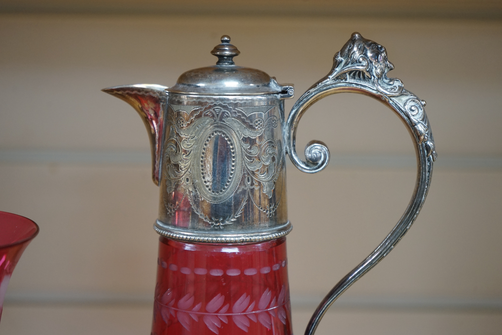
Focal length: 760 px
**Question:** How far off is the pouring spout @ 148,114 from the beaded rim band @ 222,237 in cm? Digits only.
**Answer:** 10.0

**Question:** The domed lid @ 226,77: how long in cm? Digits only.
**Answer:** 7.0

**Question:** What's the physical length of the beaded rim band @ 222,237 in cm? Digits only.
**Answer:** 8.4

